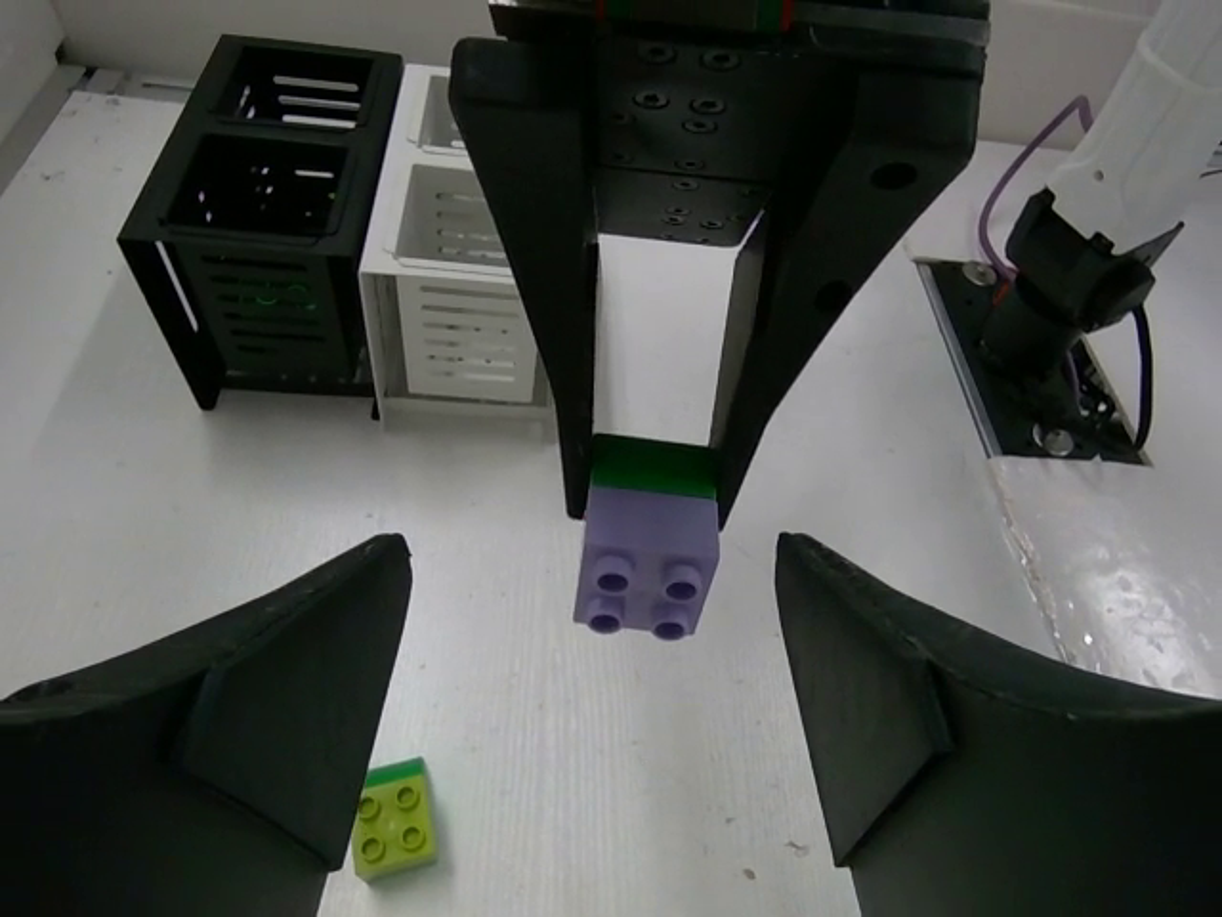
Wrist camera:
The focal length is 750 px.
If a curtain were drawn across the photo starting from the left edge, would the green lego near (392, 835) be hidden before the centre is? yes
If someone wrongly assumed the green lego near (392, 835) and the purple lego near (652, 553) were equally far from the camera, would they underestimate or overestimate how big the green lego near (392, 835) is compared with the purple lego near (652, 553)? underestimate
When the green lego near (392, 835) and the purple lego near (652, 553) are slid together sideways, which edge of the purple lego near (652, 553) makes contact, right or left? left
If a cord tied at the lens exactly reached the purple lego near (652, 553), would it be too short for the green lego near (392, 835)? yes
